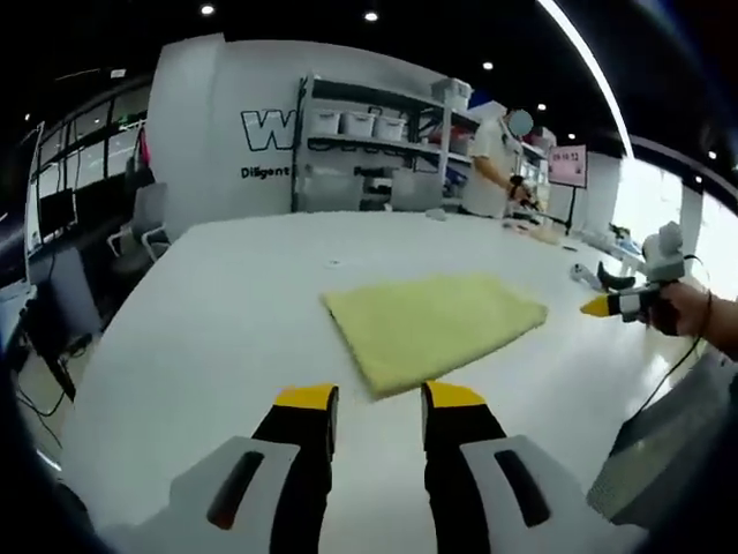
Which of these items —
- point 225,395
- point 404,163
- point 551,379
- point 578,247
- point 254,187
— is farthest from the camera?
point 404,163

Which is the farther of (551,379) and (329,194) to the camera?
(329,194)

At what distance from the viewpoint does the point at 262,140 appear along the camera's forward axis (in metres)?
2.071

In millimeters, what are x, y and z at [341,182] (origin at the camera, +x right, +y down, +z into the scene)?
(-280, -776, 1925)

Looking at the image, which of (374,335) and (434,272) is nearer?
(374,335)

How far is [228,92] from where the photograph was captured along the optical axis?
162.7cm

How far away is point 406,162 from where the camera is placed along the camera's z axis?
2938 millimetres

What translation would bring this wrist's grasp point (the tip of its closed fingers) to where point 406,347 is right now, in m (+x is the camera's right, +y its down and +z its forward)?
(0.041, 0.039, 0.171)

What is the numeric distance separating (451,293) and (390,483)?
34.9cm

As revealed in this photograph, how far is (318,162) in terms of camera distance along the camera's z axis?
2.457 meters

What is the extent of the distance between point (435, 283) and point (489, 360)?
0.717 feet

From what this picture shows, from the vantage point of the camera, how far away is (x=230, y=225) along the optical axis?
791mm

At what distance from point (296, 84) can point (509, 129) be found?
2178 mm

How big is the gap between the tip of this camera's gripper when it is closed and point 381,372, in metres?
0.141

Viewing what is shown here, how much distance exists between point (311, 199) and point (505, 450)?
6.743 ft

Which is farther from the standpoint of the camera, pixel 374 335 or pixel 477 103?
pixel 477 103

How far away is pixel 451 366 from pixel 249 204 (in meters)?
2.596

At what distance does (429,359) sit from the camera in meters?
0.280

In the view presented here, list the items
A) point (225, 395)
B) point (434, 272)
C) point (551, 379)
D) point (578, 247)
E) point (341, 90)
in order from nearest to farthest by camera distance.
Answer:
point (225, 395) → point (551, 379) → point (434, 272) → point (578, 247) → point (341, 90)

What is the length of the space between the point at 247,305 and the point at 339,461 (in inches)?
11.14

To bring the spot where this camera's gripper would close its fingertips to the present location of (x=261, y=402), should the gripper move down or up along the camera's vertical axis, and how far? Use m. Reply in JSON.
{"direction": "down", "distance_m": 0.075}

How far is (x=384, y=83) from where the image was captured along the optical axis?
7.730 ft

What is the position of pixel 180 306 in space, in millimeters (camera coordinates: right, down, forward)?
(-332, 51, 318)

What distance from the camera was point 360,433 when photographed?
18.9 cm

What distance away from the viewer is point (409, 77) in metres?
2.439

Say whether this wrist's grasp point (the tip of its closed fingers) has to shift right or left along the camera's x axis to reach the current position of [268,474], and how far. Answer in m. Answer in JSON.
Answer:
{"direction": "left", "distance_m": 0.026}

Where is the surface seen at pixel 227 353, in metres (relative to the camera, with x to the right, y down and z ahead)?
(-0.183, 0.096, 0.253)
